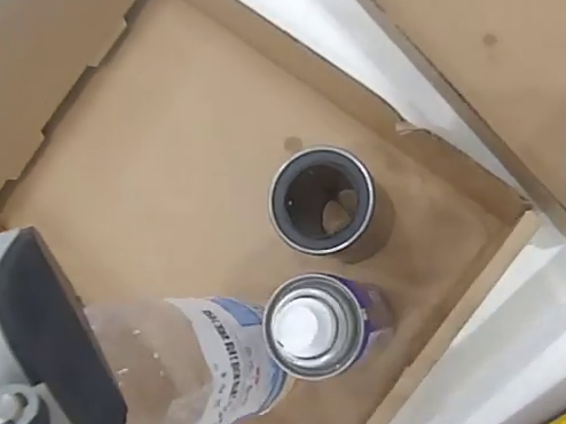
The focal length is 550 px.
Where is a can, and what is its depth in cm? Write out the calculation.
Position in the image: (321, 324)
Endpoints: (292, 278), (355, 363)
Size in pixels = √((355 − 292)² + (363 − 278)²) = 106 px
True size ≈ 4.2 cm
Distance = focal length × true size ÷ size in pixels = 550 × 4.2 ÷ 106 = 21.8 cm
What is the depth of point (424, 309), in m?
0.306
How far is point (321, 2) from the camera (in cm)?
34.2
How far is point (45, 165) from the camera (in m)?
0.377
